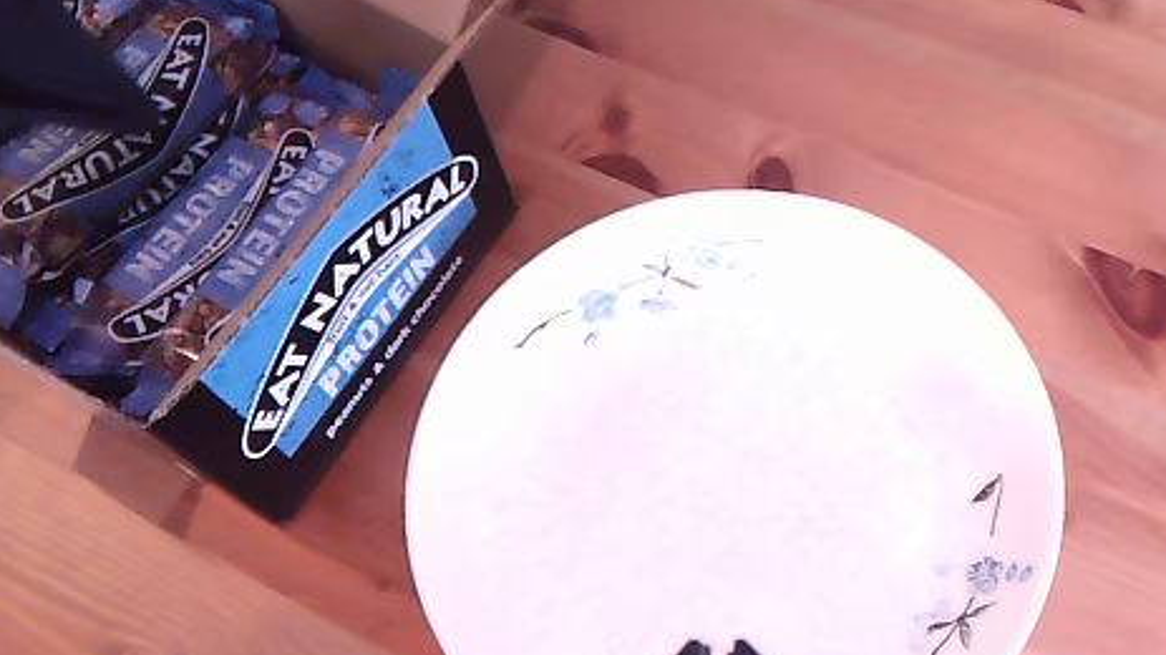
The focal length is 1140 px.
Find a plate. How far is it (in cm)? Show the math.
Position in the image: (734, 457)
Opposite edges: (407, 472), (1066, 488)
Span in pixels = √((1066 − 407)² + (488 − 472)²) = 659 px
Physical span ≈ 19.4 cm
Depth = focal length × physical span ÷ span in pixels = 1140 × 19.4 ÷ 659 = 33.6 cm
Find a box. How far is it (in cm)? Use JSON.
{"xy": [356, 293], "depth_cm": 34.7}
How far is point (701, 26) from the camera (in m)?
0.445
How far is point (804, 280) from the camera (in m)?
0.378
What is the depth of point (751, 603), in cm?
34.8
